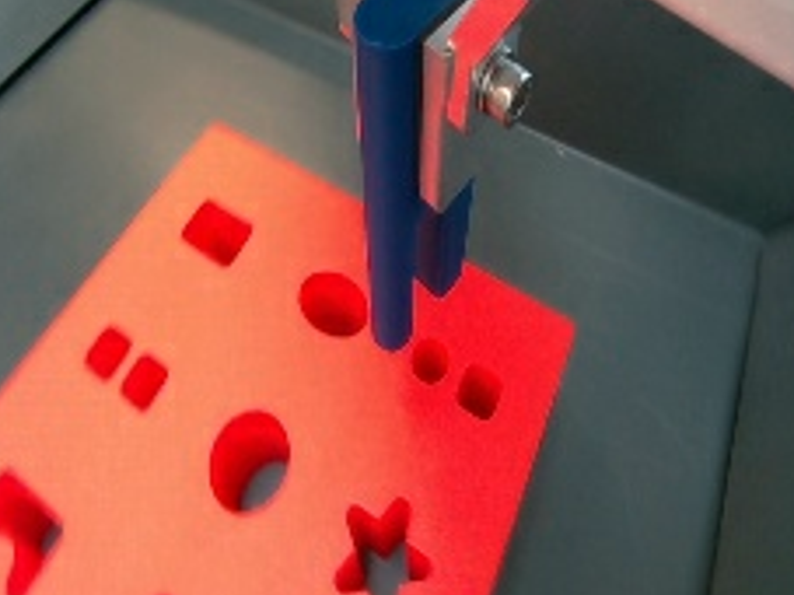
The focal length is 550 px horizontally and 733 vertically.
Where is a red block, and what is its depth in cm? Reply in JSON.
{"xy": [218, 540], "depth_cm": 22.3}
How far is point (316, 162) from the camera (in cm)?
38.2
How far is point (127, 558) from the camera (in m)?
0.22
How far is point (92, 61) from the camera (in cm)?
44.2
